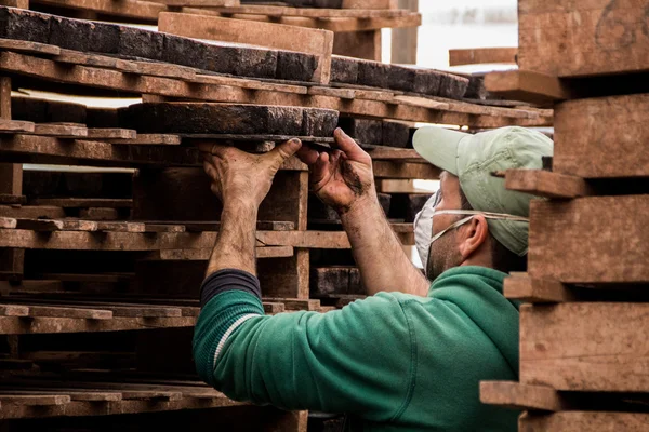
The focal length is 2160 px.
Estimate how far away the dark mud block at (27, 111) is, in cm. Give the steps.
Edges: (11, 108), (47, 111)
True size ≈ 16.5 cm
Size in pixels = √((47 − 11)² + (111 − 108)²) = 36 px
Distance from the camera = focal length × true size ÷ size in pixels = 2160 × 16.5 ÷ 36 = 990.0 cm
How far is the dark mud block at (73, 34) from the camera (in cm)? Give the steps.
Edges: (50, 26), (92, 32)
True size ≈ 15.6 cm
Size in pixels = √((92 − 50)² + (32 − 26)²) = 42 px
Distance from the camera = focal length × true size ÷ size in pixels = 2160 × 15.6 ÷ 42 = 802.3 cm
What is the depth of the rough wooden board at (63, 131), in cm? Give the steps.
Edges: (34, 128), (87, 131)
True size ≈ 18.9 cm
Size in pixels = √((87 − 34)² + (131 − 128)²) = 53 px
Distance from the camera = focal length × true size ÷ size in pixels = 2160 × 18.9 ÷ 53 = 770.3 cm
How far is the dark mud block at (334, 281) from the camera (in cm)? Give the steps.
Edges: (310, 282), (361, 279)
True size ≈ 24.7 cm
Size in pixels = √((361 − 310)² + (282 − 279)²) = 51 px
Distance from the camera = focal length × true size ÷ size in pixels = 2160 × 24.7 ÷ 51 = 1046.1 cm
